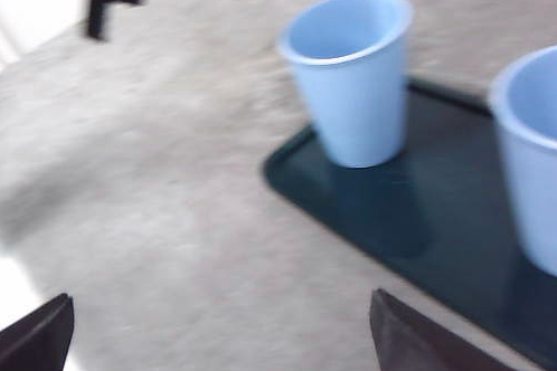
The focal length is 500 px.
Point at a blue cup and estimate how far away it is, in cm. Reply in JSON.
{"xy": [342, 46], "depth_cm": 37.3}
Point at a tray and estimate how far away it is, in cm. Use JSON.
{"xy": [427, 211], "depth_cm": 34.0}
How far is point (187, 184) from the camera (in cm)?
44.8
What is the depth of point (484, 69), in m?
0.42
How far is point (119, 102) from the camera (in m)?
0.59
